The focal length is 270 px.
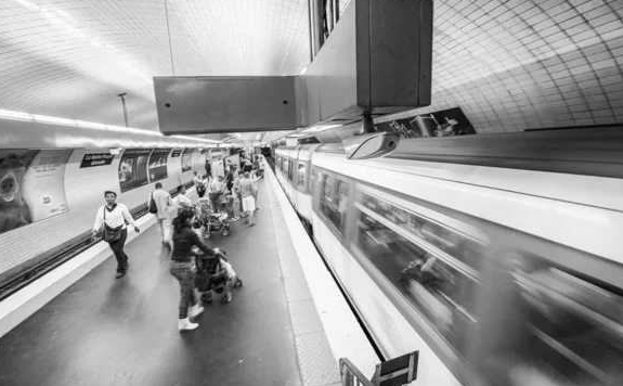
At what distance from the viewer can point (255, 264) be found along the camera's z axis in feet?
16.5

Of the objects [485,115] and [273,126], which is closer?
[273,126]

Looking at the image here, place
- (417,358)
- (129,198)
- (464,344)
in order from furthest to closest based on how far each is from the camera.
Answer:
1. (129,198)
2. (417,358)
3. (464,344)

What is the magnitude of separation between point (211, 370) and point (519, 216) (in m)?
2.98

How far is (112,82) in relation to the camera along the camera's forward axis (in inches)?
368

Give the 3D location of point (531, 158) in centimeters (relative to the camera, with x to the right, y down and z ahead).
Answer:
(97, -15, 117)

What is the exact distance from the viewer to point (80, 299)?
4022 millimetres

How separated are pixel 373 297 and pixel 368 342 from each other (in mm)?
413

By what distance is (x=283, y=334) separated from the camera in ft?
10.2

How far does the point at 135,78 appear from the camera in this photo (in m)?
9.16

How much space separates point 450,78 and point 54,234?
923 cm

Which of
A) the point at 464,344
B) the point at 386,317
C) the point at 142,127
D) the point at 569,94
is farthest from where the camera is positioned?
the point at 142,127

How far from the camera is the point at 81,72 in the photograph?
8128 millimetres

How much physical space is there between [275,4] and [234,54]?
2.95 meters

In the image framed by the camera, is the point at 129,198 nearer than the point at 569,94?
No

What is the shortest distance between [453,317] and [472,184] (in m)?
0.78

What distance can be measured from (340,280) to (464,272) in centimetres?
247

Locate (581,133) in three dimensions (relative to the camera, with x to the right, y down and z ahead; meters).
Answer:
(1.06, -0.23, 1.04)

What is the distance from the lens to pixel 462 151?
1.60 metres

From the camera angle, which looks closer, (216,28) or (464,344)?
(464,344)

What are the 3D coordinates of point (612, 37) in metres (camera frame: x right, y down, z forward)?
(3.58, -1.85, 3.15)

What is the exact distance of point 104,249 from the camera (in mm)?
5471

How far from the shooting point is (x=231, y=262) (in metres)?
5.12
